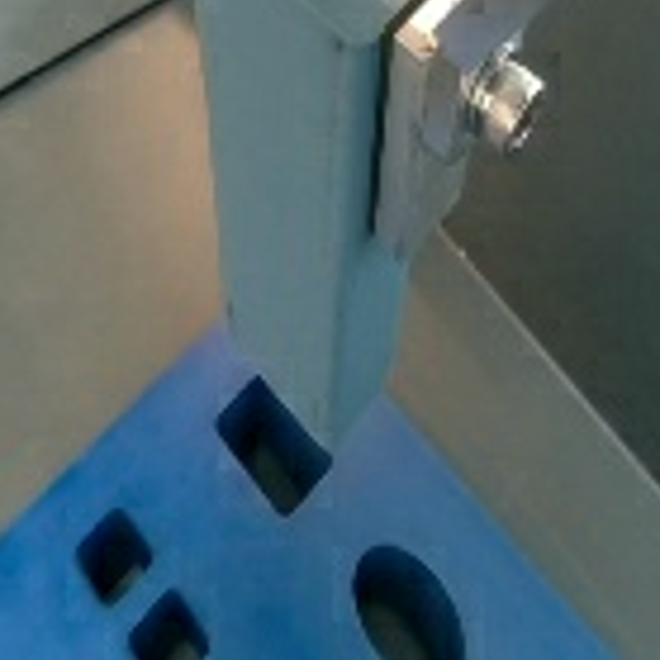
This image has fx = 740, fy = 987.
Q: depth of the point at (x=225, y=491)
A: 283mm
Q: How far does the camera sit from the point at (x=282, y=258)?
A: 155mm
Q: Please estimate how far the point at (x=529, y=306) lies from the point at (x=481, y=225).
A: 40mm
Q: Tell me the distance from the camera to the point at (x=16, y=462).
A: 332mm
Q: closest to cam between the point at (x=163, y=40) and the point at (x=481, y=225)?
A: the point at (x=481, y=225)
